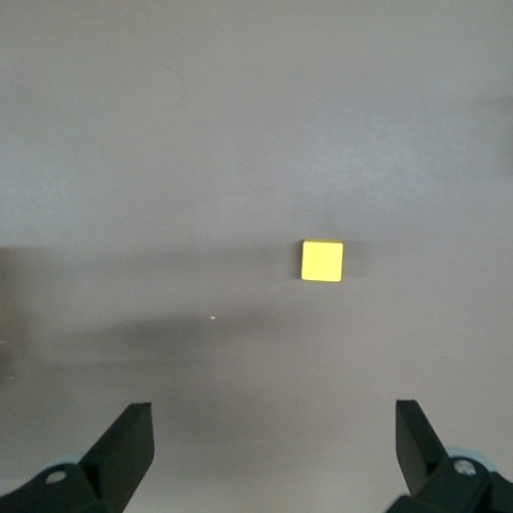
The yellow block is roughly 5.4 centimetres across.
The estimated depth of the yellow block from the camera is 52.1 centimetres.
